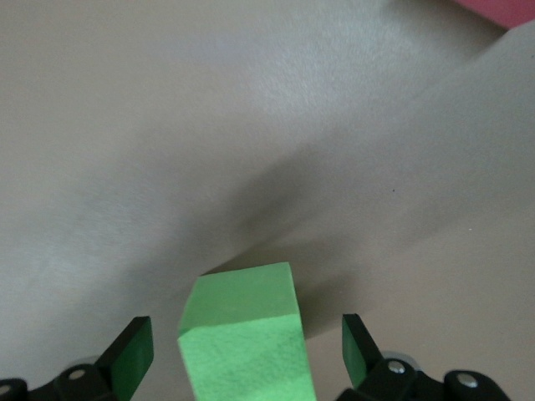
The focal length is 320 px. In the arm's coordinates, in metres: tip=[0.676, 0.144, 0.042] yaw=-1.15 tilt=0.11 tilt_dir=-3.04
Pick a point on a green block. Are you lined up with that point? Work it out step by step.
Green block: at (240, 334)
Where the gripper would land: (248, 319)
Offset right in the image ≈ -0.002 m
Offset up in the image ≈ 0.005 m, ignoring height (the point only appears below the landing spot because of the viewpoint)
Image right, in the arm's axes = (cos(yaw), sin(yaw)) = (cos(-1.15), sin(-1.15)) = (0.408, -0.913)
Image up, in the arm's axes = (-sin(yaw), cos(yaw)) = (0.913, 0.408)
Move = offset right · image right + offset up · image up = -0.002 · (0.408, -0.913) + 0.005 · (0.913, 0.408) = (0.004, 0.004) m
New position = tip + move = (0.676, 0.144) + (0.004, 0.004) = (0.680, 0.148) m
Length of the move = √(0.004² + 0.004²) = 0.006 m
Lined up (within 0.02 m)? 0.006 < 0.02, so yes
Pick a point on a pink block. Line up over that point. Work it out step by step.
Pink block: at (510, 14)
Where the gripper would land: (248, 319)
Offset right in the image ≈ 0.132 m
Offset up in the image ≈ 0.149 m
Image right, in the arm's axes = (cos(yaw), sin(yaw)) = (cos(-1.15), sin(-1.15)) = (0.408, -0.913)
Image up, in the arm's axes = (-sin(yaw), cos(yaw)) = (0.913, 0.408)
Move = offset right · image right + offset up · image up = 0.132 · (0.408, -0.913) + 0.149 · (0.913, 0.408) = (0.190, -0.060) m
New position = tip + move = (0.676, 0.144) + (0.190, -0.060) = (0.866, 0.084) m
Length of the move = √(0.190² + (-0.060)²) = 0.199 m
Lined up before the move (within 0.02 m)? 0.199 ≥ 0.02, so no
